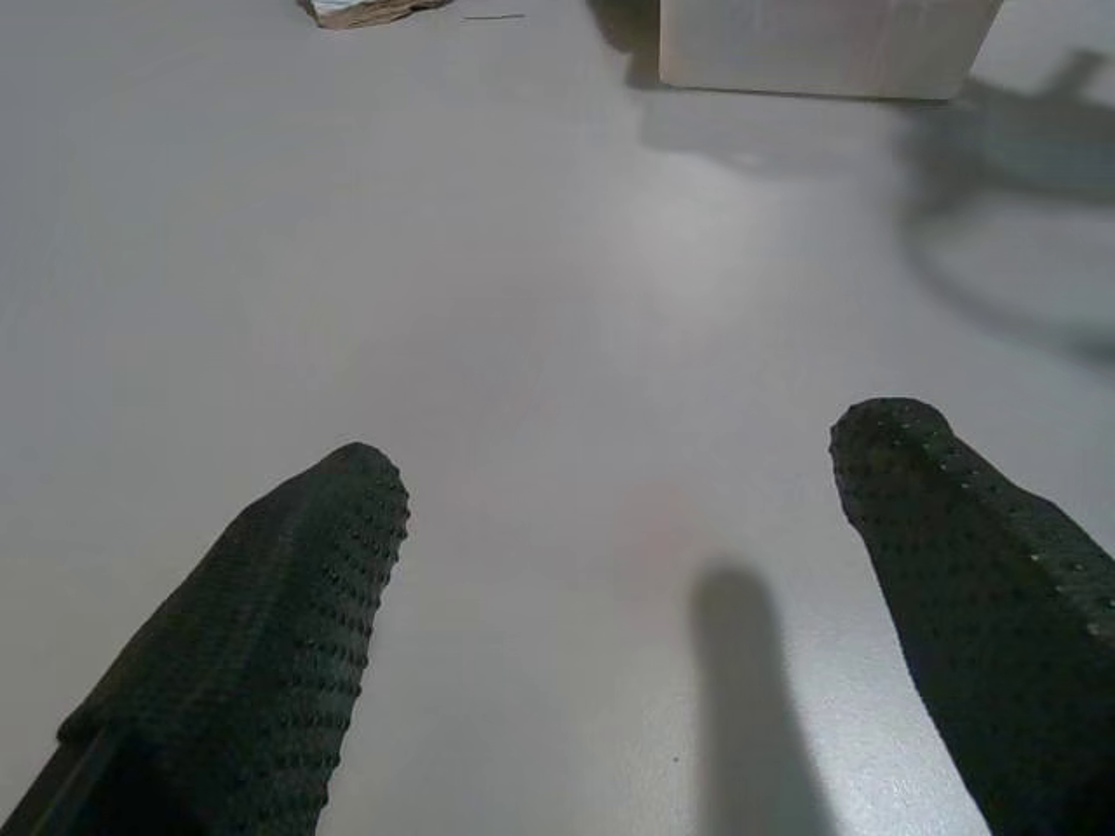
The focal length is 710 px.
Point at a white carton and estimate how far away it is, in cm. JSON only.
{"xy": [823, 47], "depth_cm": 22.7}
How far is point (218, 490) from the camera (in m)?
0.14
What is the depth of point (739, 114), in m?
0.22
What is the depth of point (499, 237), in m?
0.19
